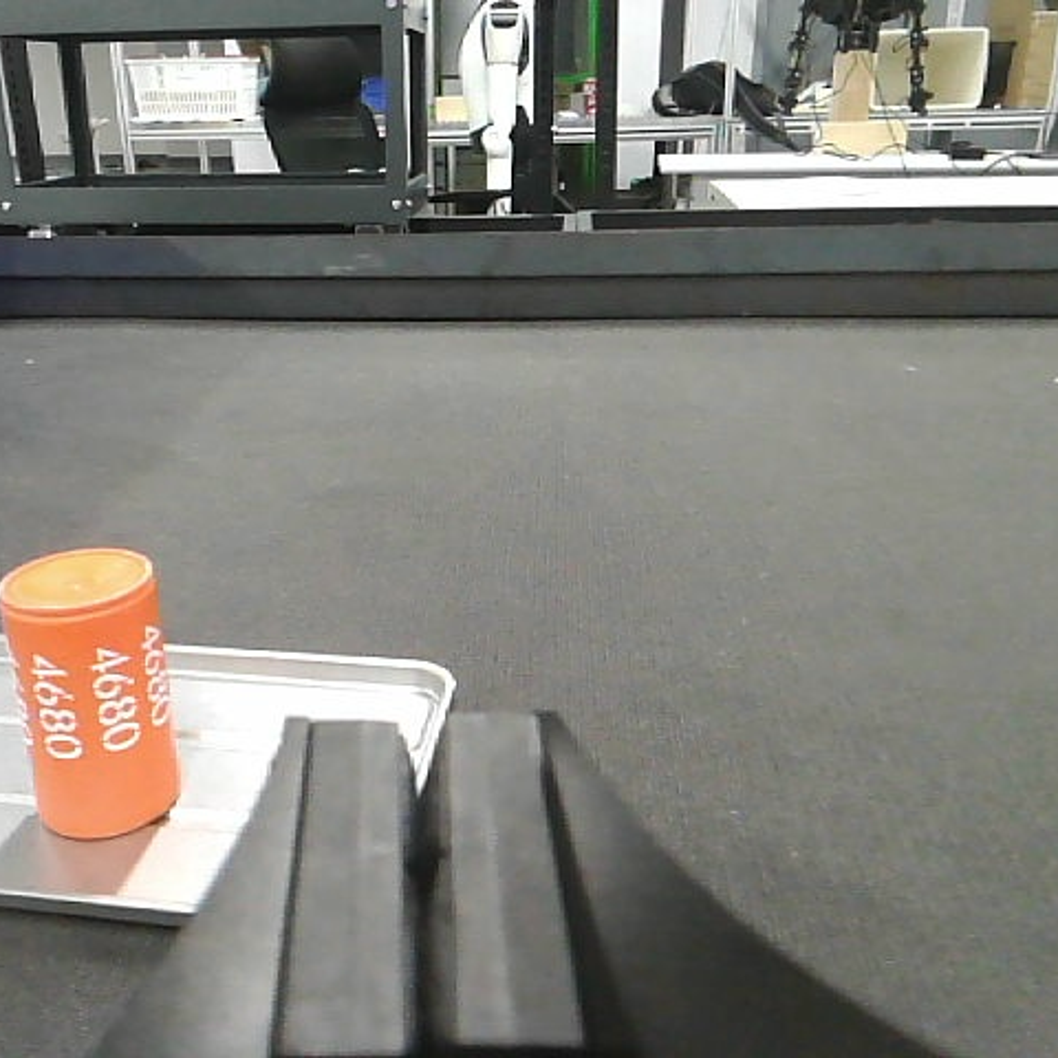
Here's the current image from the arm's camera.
the cylinder @ (91, 693) real width	42 mm
distance camera to the cylinder @ (91, 693)	323 mm
